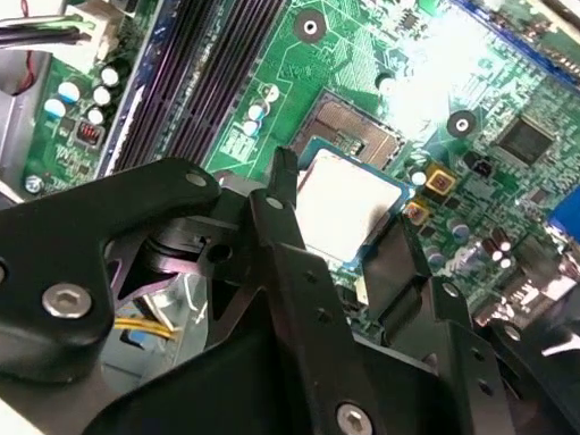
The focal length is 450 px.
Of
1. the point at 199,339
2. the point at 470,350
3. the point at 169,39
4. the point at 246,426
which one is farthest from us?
the point at 199,339

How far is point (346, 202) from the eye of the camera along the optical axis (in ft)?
0.485

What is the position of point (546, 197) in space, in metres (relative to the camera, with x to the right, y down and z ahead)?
(0.121, -0.010, 0.207)

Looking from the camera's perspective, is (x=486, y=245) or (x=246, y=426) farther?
(x=486, y=245)

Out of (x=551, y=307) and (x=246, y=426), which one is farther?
(x=551, y=307)

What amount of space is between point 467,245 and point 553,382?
125mm

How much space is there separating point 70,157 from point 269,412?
0.172 m

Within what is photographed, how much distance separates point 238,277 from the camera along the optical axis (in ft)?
0.364

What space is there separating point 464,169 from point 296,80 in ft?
0.281

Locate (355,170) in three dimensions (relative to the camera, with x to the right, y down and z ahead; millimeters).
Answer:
(21, -15, 143)

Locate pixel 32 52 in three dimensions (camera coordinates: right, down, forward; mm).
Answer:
(-100, -64, 179)

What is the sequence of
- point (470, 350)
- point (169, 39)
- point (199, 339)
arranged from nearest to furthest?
point (470, 350), point (169, 39), point (199, 339)

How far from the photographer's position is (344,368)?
0.070 metres

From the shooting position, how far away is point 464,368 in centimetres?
8.5

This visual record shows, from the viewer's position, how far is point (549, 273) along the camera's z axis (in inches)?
7.67

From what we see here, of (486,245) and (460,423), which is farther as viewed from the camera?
(486,245)

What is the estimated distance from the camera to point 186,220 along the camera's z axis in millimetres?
103

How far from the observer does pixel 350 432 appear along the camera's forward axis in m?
0.060

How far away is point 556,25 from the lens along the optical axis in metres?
0.103

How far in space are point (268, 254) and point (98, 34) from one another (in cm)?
11.0

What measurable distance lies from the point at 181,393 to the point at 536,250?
200 millimetres

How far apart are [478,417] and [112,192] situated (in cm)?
8.0

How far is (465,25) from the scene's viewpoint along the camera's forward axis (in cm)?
17.0
